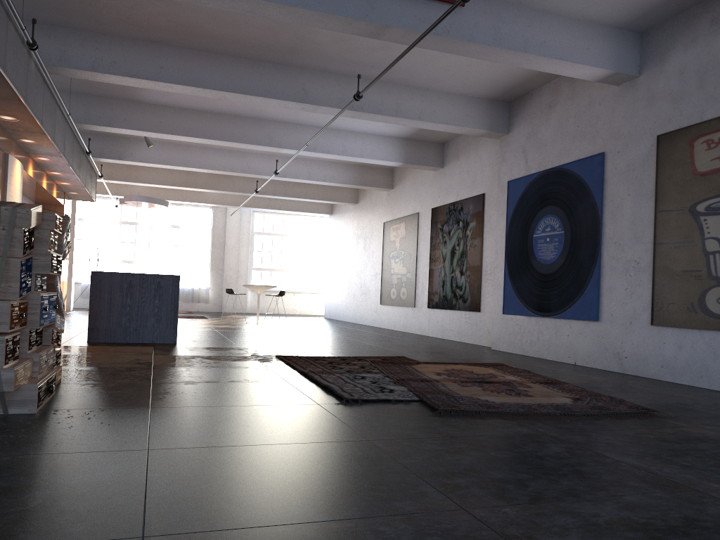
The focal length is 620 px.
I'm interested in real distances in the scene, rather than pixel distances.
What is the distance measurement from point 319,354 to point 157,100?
18.5 ft

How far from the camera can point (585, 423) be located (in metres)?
4.06

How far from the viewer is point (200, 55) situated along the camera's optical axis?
8.34 metres

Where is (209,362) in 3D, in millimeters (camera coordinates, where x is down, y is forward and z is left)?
(838, 6618, 1877)

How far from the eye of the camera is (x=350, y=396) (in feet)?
14.9

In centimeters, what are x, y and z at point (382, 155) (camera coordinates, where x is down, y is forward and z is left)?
(-253, 1230, 9)

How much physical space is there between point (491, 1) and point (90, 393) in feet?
17.7

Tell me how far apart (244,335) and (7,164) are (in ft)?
14.9

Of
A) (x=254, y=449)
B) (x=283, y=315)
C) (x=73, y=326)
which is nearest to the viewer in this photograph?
(x=254, y=449)

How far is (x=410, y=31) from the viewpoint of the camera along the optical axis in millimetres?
6312

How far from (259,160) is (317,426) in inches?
458

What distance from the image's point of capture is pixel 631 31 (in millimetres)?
7222

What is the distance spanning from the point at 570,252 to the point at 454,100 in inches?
122

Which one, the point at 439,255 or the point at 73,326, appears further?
the point at 439,255

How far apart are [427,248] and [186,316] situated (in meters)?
7.77

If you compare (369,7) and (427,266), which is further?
(427,266)

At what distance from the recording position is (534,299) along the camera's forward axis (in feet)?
29.6

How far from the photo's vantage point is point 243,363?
6683mm

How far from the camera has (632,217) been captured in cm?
726

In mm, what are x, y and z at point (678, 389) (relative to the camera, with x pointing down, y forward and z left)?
(1020, 5975, -2807)

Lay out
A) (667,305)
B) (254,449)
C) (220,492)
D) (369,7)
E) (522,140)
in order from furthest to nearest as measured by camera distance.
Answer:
(522,140) → (667,305) → (369,7) → (254,449) → (220,492)

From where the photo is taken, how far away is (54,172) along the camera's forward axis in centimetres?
1091

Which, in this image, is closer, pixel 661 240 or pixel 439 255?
pixel 661 240
